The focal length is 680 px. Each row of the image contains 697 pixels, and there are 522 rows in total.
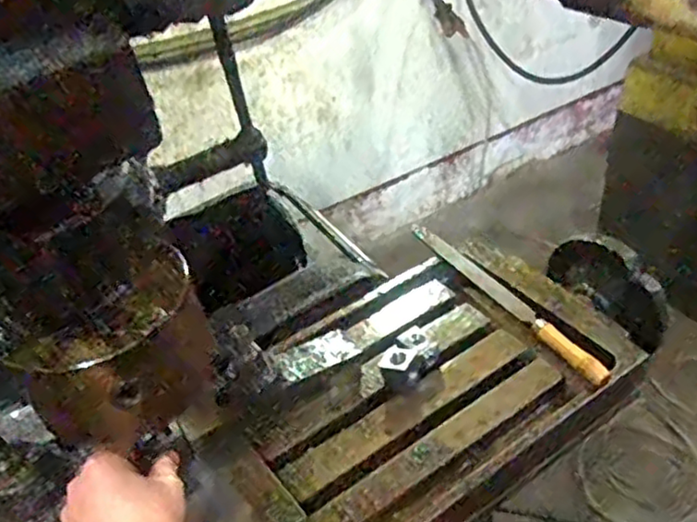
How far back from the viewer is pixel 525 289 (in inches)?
27.16

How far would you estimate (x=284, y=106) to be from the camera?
180.5 cm

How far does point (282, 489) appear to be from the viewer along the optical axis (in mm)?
514

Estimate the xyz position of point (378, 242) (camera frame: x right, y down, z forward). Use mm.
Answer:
(97, -60, 2186)

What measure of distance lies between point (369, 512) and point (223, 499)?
112 millimetres

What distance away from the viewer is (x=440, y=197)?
2.280 meters

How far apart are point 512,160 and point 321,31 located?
902 millimetres

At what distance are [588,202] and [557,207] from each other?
12.0 centimetres

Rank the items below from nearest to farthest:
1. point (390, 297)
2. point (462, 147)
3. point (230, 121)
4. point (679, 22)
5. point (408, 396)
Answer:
point (679, 22) → point (408, 396) → point (390, 297) → point (230, 121) → point (462, 147)

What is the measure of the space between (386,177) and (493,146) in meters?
0.421

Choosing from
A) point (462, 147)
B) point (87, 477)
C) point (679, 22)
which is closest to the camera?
point (679, 22)

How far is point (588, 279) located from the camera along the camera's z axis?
0.730m

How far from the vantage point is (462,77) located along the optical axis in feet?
6.674

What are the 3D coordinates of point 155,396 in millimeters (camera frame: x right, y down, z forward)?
(-150, 106, 530)

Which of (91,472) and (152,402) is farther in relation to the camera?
(152,402)

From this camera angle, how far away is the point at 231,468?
523 mm

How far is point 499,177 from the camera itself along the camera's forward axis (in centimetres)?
234.8

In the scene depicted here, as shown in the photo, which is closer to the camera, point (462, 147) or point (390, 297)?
point (390, 297)

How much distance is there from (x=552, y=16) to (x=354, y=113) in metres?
0.695

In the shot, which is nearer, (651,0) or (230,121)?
(651,0)

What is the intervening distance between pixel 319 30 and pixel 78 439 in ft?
4.729

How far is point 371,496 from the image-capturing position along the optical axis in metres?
0.516

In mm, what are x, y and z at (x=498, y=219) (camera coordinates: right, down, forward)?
(538, -149, 2399)
